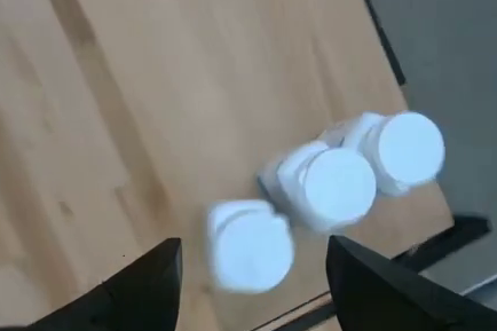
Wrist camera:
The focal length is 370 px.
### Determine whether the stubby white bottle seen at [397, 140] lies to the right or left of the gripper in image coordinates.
right

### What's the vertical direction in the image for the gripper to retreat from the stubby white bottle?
down

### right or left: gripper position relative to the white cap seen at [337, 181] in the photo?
left

